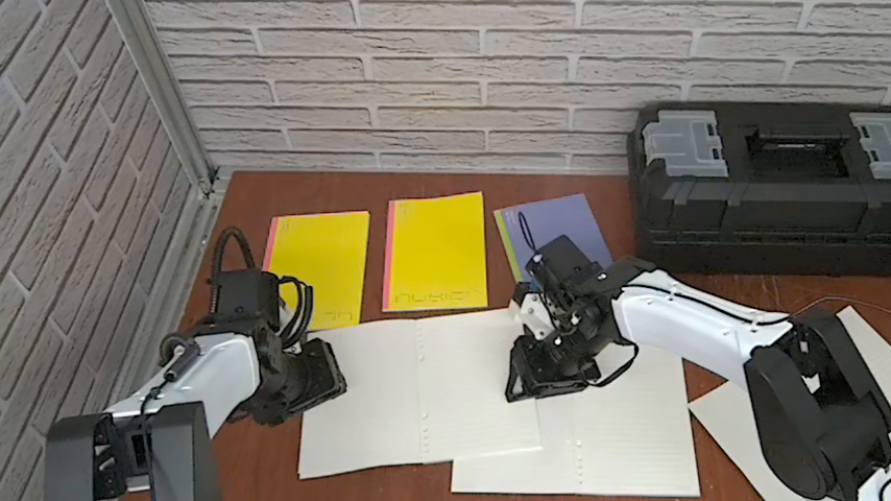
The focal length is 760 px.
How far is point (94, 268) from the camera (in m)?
0.973
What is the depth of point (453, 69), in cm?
112.2
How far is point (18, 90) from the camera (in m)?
0.813
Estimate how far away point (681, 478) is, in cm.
90.8
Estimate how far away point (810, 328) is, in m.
0.597
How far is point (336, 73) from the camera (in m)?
1.126
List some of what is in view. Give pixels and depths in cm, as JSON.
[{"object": "black plastic toolbox", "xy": [719, 188], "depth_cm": 98.7}]
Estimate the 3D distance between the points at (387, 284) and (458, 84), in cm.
31.9
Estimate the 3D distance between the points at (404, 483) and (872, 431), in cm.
54.3
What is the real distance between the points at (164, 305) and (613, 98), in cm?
74.3
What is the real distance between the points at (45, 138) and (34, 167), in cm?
4.3
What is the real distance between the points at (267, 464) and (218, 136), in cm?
56.2
